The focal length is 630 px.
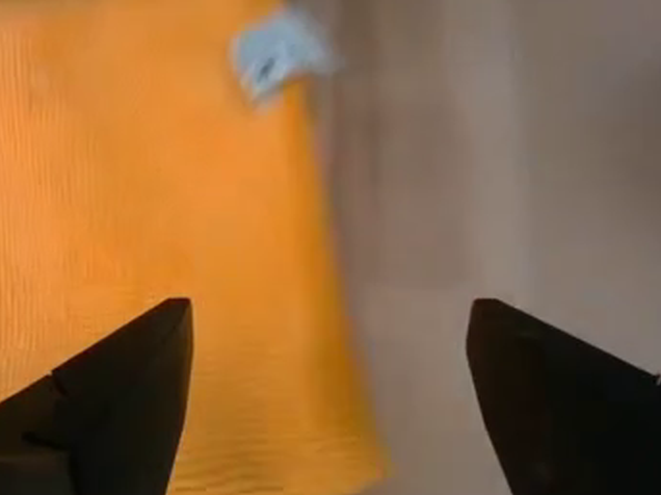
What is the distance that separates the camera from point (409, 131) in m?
0.167

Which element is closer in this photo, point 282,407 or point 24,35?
point 282,407

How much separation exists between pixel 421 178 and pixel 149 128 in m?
0.071

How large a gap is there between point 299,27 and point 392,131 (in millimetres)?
39

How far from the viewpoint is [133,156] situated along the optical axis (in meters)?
0.155

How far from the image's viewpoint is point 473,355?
0.109 metres

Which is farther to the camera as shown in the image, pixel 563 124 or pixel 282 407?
pixel 563 124

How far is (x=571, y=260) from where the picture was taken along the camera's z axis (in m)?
0.160

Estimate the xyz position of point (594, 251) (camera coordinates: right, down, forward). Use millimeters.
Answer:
(65, 1, 161)

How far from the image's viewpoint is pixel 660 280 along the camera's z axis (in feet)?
0.525

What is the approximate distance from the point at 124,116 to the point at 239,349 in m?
0.068

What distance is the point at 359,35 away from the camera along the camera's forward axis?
0.571 ft

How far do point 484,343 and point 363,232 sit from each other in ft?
0.200

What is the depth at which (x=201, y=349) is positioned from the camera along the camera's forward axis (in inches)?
5.63

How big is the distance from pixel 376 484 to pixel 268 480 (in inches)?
0.97

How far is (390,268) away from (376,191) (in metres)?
0.020

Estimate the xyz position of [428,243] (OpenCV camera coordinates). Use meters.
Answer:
(0.024, -0.001, 0.158)

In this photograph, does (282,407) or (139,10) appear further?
(139,10)

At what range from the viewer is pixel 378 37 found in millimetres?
174

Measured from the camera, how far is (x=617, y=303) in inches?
6.20

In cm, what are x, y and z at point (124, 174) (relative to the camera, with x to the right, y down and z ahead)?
(-5.2, -1.9, 15.3)
